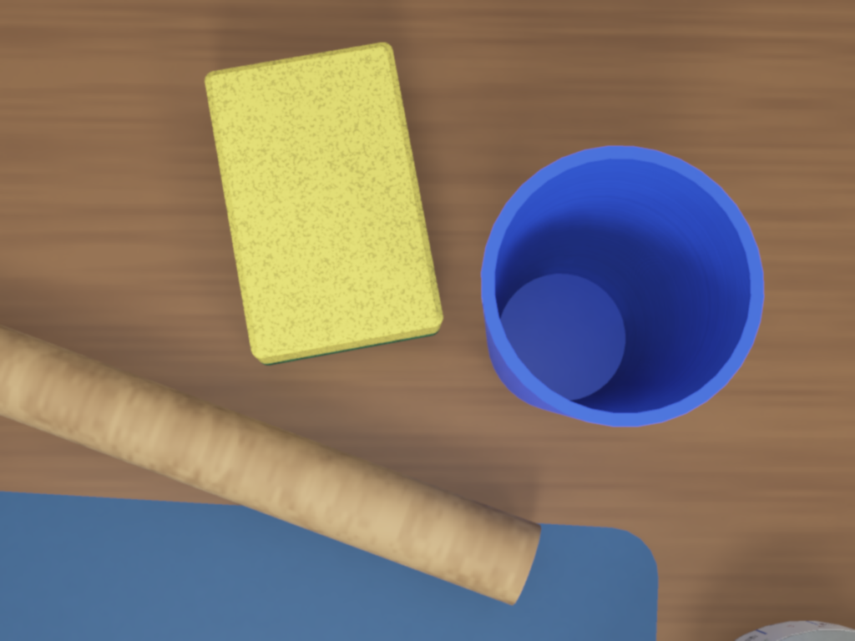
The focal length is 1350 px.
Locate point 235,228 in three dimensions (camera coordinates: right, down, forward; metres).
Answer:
(-0.056, -0.027, 0.395)

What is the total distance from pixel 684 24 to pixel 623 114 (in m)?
0.04

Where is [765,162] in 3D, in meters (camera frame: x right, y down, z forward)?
(0.107, -0.050, 0.430)

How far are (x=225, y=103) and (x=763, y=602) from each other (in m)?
0.22

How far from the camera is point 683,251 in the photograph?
34.7cm

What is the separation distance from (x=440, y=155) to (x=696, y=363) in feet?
0.42

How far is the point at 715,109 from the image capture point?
1.416ft

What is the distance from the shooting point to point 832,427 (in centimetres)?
42.0

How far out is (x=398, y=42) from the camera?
1.415 ft

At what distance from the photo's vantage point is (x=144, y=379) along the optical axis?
15.75 inches

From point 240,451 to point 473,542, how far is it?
72 mm

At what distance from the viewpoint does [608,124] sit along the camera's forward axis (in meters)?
0.43

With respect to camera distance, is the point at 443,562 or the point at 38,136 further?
the point at 38,136

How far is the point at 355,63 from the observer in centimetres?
40.1

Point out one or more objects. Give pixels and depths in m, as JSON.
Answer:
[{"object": "cup", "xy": [620, 288], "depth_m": 0.406}]

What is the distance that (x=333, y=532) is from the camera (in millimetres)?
392

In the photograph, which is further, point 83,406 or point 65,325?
point 65,325
